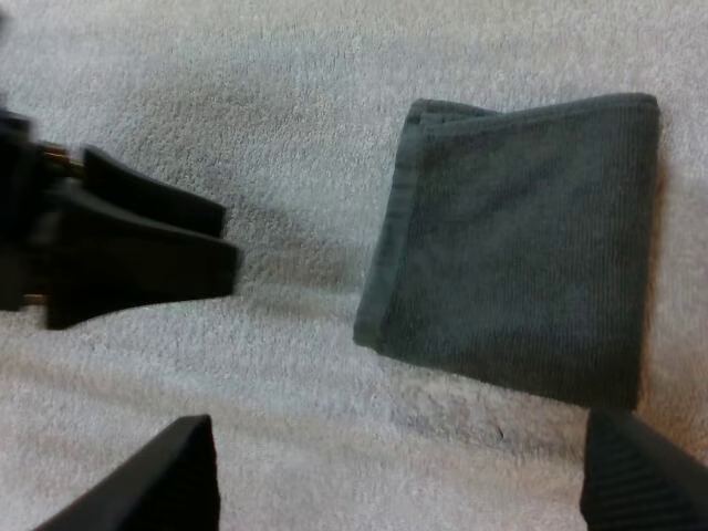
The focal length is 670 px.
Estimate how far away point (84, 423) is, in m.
0.414
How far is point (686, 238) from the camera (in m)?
0.323
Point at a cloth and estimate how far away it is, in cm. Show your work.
Location: (507, 281)
Endpoints: (494, 383), (517, 112)
Apparent size = √((517 - 494)² + (383 - 112)²) = 272 px
Actual size ≈ 14.1 cm
Distance = focal length × actual size / apparent size = 670 × 14.1 / 272 = 34.7 cm
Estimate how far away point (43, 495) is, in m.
0.417
